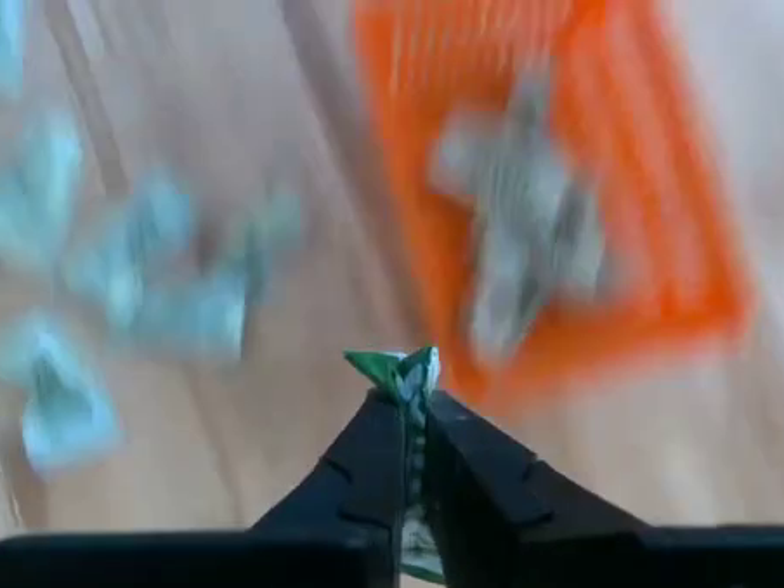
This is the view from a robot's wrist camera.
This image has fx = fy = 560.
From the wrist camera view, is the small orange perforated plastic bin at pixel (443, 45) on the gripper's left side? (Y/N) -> N
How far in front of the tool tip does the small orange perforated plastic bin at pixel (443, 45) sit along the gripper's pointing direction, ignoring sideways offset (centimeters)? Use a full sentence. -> Counting only the direction the gripper points, the small orange perforated plastic bin at pixel (443, 45) is ahead of the jaw tips by 15.8 centimeters.
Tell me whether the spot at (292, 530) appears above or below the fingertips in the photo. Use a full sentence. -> The spot at (292, 530) appears below the fingertips in the photo.
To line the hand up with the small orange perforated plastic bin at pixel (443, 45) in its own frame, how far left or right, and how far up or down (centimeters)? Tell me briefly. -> Move the gripper 2.3 centimeters right and 7.8 centimeters up.
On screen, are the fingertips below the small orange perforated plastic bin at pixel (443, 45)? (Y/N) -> Y.
